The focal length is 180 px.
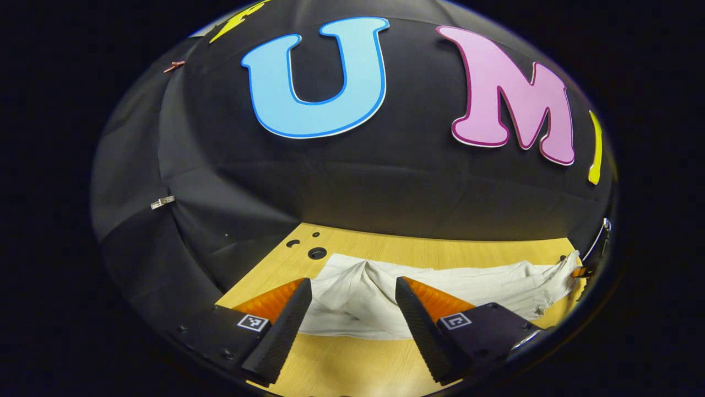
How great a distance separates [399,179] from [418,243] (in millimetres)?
244

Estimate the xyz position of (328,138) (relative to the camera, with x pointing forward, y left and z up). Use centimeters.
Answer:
(30.8, 4.4, 13.8)

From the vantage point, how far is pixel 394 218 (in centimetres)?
43.9

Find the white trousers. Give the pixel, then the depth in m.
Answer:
(440, 281), 0.331 m

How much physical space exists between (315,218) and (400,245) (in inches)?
10.55

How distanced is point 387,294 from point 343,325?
10.9cm

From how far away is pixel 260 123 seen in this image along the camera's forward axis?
307mm

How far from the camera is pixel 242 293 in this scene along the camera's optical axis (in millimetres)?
307

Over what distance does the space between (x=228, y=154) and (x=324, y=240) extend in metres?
0.410

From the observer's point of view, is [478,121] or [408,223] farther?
[408,223]

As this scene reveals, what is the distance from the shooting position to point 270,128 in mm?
313

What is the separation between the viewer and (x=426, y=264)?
39.2 centimetres

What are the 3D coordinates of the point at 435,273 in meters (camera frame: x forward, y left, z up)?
(0.357, -0.201, -0.191)

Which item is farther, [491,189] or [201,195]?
[201,195]

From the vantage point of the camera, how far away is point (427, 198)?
0.360 m

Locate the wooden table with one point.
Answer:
[352,364]

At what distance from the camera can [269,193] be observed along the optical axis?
0.491 metres

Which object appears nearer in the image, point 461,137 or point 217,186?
point 461,137

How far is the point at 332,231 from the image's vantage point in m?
0.549
